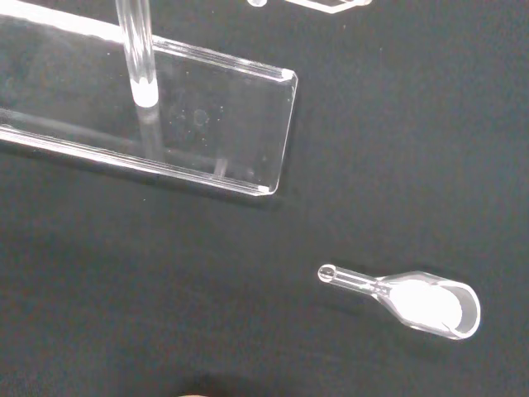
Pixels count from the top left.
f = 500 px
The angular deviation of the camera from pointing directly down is 20 deg.
